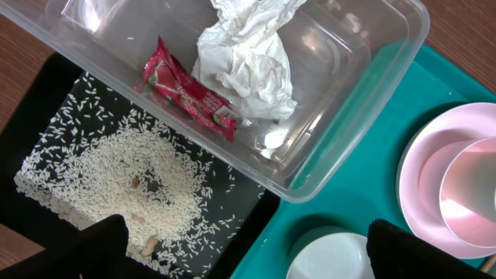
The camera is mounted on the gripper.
[request] How far sideways must you move the gripper to be aligned with the white napkin located at (242, 65)? Reply in plain English.
[reply] Approximately 6 millimetres left.
[request] What planar move lines the claw up with the red sauce packet located at (166, 76), no forward motion? Reply in plain English.
[reply] Move 84 millimetres left and 18 millimetres up to align with the red sauce packet located at (166, 76).
[request] Work out how far the white napkin located at (242, 65) is from the camera's viewpoint. Reply in plain English.
[reply] 252 millimetres, roughly.
[request] Based on the hand-eye camera, up or down to aim at the white napkin located at (242, 65)? Reply in plain English.
[reply] Camera frame says up.
[request] Along the gripper's axis, how far is the red sauce packet located at (166, 76) ahead of the jaws? Reply in plain English.
[reply] Around 187 millimetres to go.
